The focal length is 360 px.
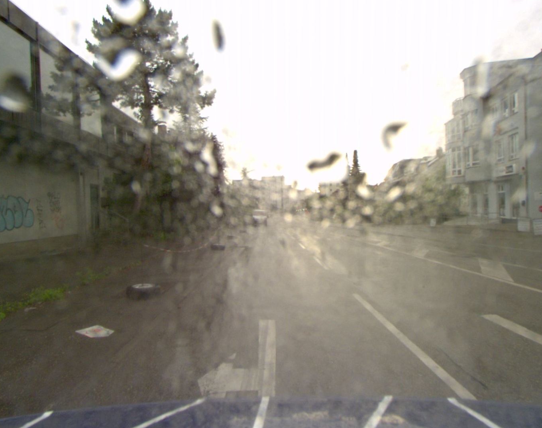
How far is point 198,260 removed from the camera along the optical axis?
1300cm

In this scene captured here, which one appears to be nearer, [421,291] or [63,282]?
[421,291]

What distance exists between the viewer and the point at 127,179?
20113 millimetres

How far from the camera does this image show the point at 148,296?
6.49 meters

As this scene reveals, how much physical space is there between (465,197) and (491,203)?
976 centimetres

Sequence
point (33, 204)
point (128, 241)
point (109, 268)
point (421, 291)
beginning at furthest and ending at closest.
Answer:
point (128, 241) > point (33, 204) > point (109, 268) > point (421, 291)

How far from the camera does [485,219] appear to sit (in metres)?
28.9

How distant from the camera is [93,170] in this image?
17.1 meters

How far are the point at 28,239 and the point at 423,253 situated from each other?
14.0 meters

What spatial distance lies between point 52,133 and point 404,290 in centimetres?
1147

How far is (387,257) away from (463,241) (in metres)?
7.36

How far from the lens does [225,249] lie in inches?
673

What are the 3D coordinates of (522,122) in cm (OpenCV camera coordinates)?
(1607, -587, 2342)

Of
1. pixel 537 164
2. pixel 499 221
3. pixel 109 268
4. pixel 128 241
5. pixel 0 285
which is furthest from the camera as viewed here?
pixel 499 221

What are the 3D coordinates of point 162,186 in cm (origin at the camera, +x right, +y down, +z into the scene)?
(-612, -153, 2025)

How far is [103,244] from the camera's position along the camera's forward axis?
49.4ft

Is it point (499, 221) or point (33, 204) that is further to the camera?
point (499, 221)

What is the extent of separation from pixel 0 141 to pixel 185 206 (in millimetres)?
15735

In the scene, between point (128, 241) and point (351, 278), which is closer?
point (351, 278)

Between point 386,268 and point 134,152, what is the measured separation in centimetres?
1428

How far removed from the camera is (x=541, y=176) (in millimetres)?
22268

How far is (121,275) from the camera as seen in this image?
392 inches

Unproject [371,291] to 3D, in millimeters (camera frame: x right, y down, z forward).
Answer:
(2083, 1607, 7537)
